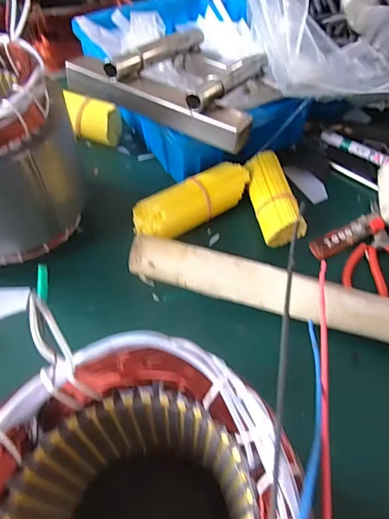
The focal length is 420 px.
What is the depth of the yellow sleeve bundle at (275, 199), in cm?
47.2
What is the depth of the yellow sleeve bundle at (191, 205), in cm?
46.0
